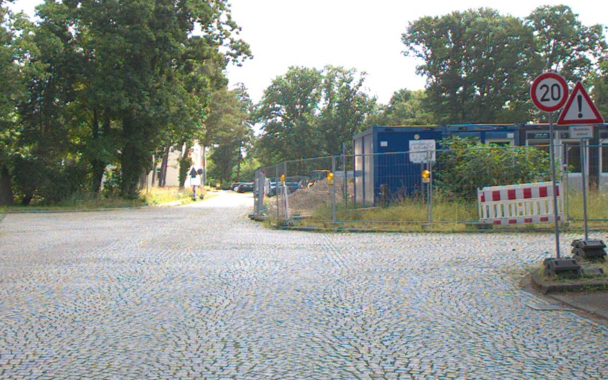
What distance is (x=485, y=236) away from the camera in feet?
76.3

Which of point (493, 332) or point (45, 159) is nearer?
point (493, 332)

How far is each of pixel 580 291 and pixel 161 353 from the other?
7312 millimetres

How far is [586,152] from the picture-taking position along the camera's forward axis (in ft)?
107

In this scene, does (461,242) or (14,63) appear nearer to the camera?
(461,242)

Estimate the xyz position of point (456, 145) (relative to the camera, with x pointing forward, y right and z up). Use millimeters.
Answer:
(32079, 5021, 1386)

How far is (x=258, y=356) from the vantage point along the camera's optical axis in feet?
27.2

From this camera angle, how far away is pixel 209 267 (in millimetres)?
16836

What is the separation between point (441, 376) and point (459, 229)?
17.6 metres

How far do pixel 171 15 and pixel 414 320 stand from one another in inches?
2043

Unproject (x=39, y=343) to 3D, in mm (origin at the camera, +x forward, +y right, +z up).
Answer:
(8866, -2446, -1356)

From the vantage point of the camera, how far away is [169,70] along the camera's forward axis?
6043cm

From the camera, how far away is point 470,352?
882 cm

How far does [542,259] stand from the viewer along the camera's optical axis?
1836 cm

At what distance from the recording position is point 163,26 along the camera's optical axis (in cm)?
6042

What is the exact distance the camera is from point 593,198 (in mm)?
27341

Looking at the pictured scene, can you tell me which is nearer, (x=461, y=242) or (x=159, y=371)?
(x=159, y=371)

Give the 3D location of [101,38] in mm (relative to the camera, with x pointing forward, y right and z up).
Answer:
(65755, -13907, 9916)

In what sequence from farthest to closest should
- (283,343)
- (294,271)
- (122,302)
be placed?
(294,271) → (122,302) → (283,343)

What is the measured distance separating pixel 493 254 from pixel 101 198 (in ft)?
156

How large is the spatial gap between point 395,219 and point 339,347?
65.1 feet

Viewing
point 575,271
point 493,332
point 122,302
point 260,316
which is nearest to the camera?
point 493,332

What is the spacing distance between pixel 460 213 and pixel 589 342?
1882 cm
